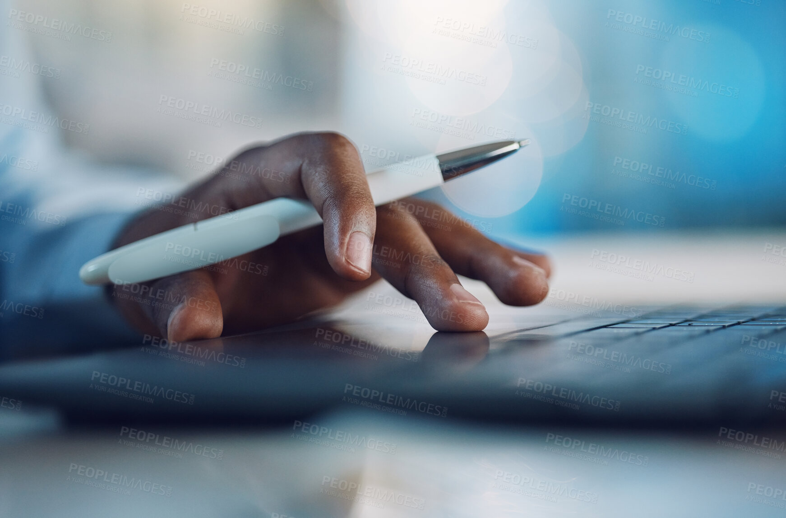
Query: Looking at the picture, what's the actual width of the white pen at pixel (274, 221) (millimetres)? A rough figure will do. Answer in JSON.
Result: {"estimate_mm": 10}
Query: Estimate depth: the white pen at pixel (274, 221). [millimetres] A rough figure will do. Answer in JSON.
Result: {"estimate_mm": 171}
Query: how big is the white pen at pixel (274, 221) lengthwise
[millimetres] A rough figure will do. Answer in JSON.
Result: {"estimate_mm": 136}
